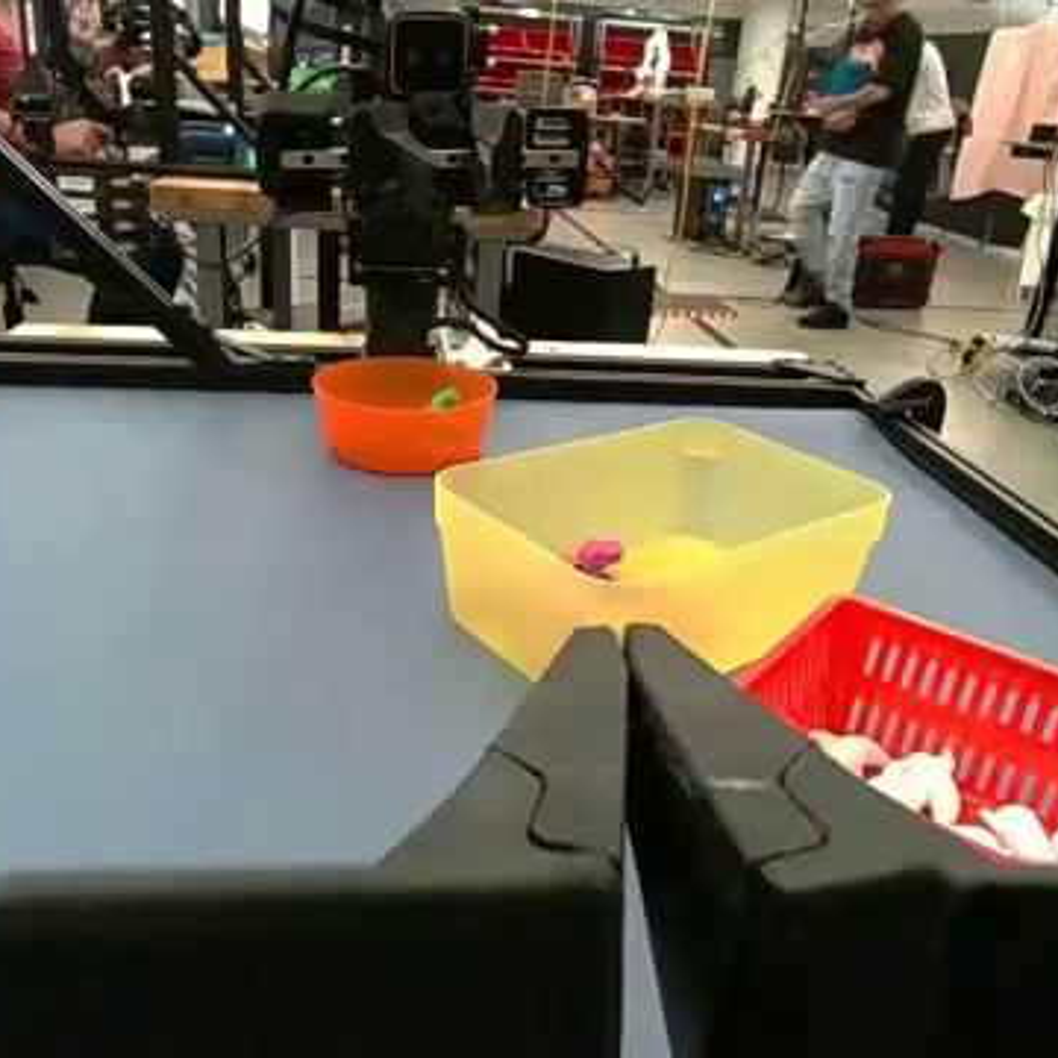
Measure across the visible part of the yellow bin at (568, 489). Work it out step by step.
Real span ~ 19.5 cm
Edges: (444, 556), (881, 537)
Span in the image = sqrt((881 - 444)**2 + (556 - 537)**2) = 437 px
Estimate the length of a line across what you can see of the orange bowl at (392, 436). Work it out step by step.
Real span ~ 10.2 cm
Edges: (321, 417), (489, 417)
Span in the image = 489 - 321 = 168 px
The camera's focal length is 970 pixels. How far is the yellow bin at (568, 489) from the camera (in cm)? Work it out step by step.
Depth = focal length * real span / span in the image = 970 * 19.5 / 437 = 43.3 cm
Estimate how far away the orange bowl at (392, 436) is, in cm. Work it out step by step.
Depth = focal length * real span / span in the image = 970 * 10.2 / 168 = 58.9 cm
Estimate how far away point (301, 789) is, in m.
0.326
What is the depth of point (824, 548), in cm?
41.0
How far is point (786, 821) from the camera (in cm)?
6.5
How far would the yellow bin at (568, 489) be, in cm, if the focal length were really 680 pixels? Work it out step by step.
Depth = focal length * real span / span in the image = 680 * 19.5 / 437 = 30.3 cm
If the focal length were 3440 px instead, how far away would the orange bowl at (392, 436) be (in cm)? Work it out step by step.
Depth = focal length * real span / span in the image = 3440 * 10.2 / 168 = 208.9 cm
